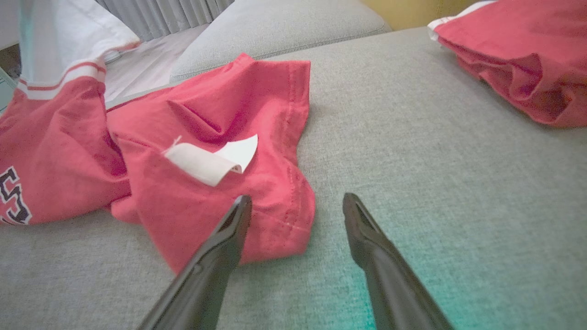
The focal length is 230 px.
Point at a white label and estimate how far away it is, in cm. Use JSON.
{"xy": [207, 160], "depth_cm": 10.6}
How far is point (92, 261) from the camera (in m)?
0.131
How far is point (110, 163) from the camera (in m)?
0.144
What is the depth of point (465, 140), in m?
0.140
